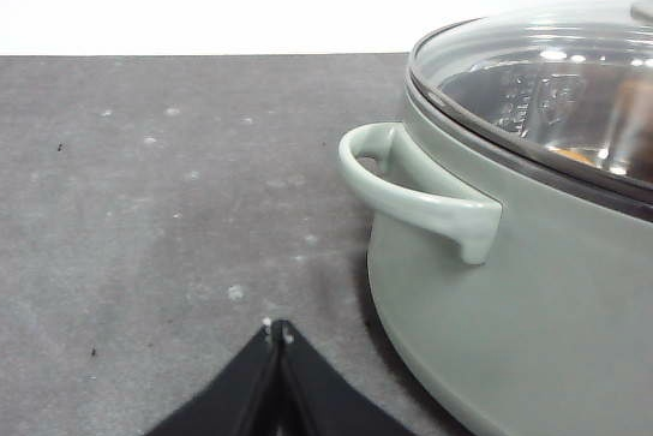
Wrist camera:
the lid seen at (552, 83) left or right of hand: Right.
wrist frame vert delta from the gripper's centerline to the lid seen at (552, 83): 40 mm up.
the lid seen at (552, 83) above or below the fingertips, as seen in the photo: Above.
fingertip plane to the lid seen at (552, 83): 207 mm.
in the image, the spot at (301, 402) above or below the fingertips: Below.
